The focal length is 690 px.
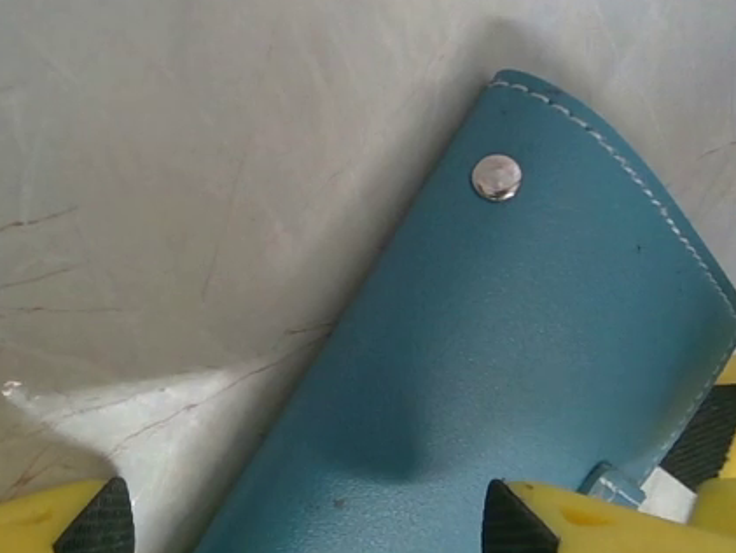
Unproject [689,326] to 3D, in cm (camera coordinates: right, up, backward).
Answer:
(5.6, -0.9, -12.6)

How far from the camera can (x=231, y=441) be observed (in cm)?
10.1

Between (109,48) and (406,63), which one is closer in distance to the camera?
(109,48)

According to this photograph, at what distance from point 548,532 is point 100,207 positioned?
60 mm

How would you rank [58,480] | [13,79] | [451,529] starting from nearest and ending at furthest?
[13,79]
[58,480]
[451,529]

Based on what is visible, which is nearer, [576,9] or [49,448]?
[49,448]

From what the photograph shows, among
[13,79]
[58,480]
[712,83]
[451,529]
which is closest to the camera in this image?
[13,79]

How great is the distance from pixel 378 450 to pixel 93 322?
0.04 m

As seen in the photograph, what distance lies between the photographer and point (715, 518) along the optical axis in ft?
0.39

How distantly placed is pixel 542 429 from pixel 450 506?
0.02 meters

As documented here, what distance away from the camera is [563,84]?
0.390 ft

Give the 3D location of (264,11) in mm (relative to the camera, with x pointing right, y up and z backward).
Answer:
(-12, 31, -78)

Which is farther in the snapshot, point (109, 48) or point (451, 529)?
point (451, 529)

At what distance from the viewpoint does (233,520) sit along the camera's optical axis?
97mm

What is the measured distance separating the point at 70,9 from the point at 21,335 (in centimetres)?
3.6

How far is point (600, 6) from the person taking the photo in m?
0.12

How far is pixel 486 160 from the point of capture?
3.89 inches

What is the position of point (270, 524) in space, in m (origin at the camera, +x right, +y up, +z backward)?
(-0.014, -0.034, -0.095)

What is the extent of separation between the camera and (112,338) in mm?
82

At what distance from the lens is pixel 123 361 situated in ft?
0.27

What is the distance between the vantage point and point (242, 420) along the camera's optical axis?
10.0 cm

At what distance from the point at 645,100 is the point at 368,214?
0.07 meters

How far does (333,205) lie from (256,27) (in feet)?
0.09
